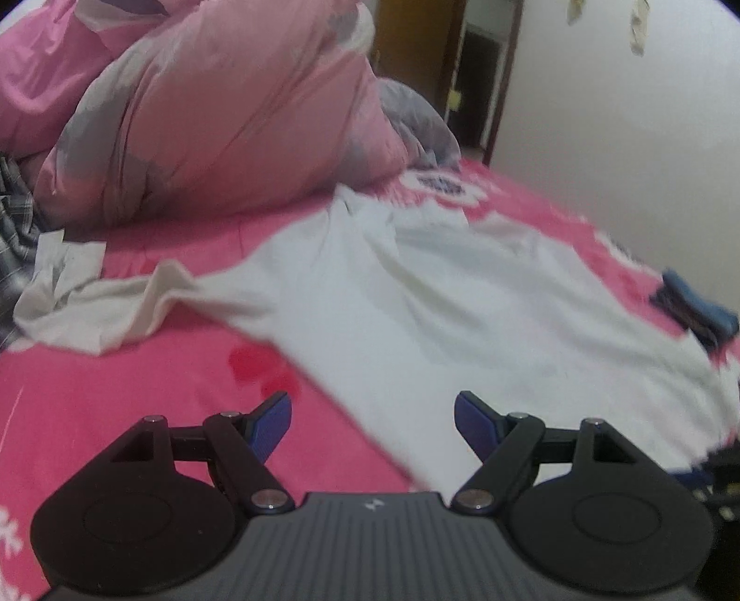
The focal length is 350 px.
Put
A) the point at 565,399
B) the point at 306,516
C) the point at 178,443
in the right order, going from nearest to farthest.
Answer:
the point at 306,516
the point at 178,443
the point at 565,399

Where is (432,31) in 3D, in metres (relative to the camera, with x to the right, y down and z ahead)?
(0.481, -2.099, 2.042)

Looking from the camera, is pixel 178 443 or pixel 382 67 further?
pixel 382 67

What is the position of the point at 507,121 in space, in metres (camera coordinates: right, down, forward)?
(0.830, -1.090, 1.762)

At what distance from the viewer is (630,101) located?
102.3 cm

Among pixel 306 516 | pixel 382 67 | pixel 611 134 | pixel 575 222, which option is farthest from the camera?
pixel 382 67

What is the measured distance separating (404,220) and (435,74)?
2.471 meters

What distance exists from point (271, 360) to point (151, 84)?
0.353 m

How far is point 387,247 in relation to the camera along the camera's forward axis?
452 millimetres

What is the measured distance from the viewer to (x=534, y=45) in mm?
1386

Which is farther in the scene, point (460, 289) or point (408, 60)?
point (408, 60)

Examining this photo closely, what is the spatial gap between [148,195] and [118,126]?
134 mm

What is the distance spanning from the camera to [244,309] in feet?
0.991

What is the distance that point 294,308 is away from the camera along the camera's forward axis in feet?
1.065

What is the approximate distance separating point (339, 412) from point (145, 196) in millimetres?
431

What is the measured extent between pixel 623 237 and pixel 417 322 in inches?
59.57

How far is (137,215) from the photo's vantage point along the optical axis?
1.472ft

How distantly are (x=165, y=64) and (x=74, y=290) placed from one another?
28.4 centimetres

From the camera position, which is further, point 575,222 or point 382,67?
point 382,67

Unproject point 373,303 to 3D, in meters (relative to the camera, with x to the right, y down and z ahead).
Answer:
(0.004, 0.004, 0.351)

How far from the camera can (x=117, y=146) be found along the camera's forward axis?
0.320 metres

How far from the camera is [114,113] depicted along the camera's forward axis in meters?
0.286

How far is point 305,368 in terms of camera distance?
0.268m
